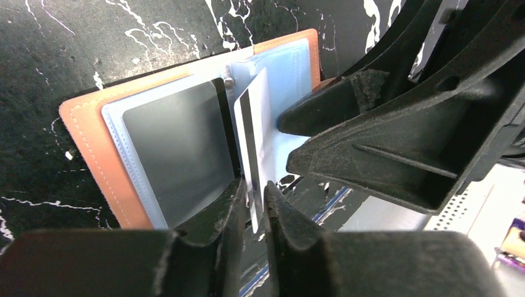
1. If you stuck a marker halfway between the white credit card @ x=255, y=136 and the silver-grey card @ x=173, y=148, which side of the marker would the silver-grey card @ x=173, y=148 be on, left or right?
left
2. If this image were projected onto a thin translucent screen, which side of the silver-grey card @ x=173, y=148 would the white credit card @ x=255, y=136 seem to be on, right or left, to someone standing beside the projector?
right
